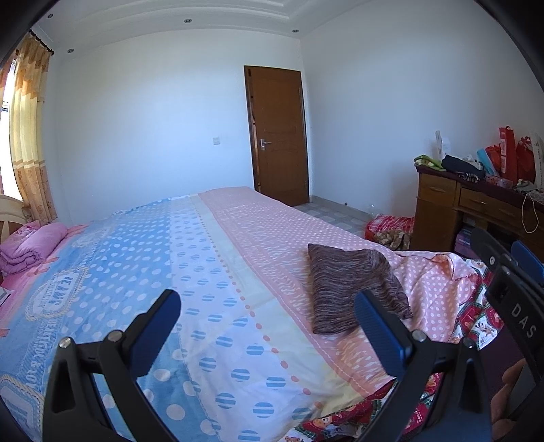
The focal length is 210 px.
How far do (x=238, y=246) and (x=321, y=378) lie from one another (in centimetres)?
49.8

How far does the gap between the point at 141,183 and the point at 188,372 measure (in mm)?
2356

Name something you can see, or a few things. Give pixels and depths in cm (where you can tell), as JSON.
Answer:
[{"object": "folded pink quilt", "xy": [30, 245]}, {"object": "bed sheet", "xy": [272, 238], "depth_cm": 72.6}, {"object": "small brown-and-grey knit garment", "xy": [353, 288], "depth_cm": 36.0}]

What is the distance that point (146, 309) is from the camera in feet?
1.37

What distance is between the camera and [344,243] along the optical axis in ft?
2.10

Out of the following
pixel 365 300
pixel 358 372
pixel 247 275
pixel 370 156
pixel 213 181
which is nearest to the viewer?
pixel 365 300

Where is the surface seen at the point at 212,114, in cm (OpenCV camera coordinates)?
(-65.1, -141.9, 217.4)

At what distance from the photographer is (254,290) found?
1.550 ft

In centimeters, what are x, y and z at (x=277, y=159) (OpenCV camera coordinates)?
(16.0, -97.7, 270.4)

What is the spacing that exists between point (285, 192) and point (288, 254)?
2.41 meters

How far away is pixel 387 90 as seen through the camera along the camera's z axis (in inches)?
58.77

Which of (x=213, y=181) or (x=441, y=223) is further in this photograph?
(x=213, y=181)

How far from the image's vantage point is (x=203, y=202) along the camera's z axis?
128.8cm

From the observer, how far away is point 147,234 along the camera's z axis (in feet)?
2.79

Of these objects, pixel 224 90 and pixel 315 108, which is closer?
pixel 224 90

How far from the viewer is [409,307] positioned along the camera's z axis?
0.984 feet

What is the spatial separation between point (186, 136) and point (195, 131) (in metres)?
0.13

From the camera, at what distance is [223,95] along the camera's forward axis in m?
2.14
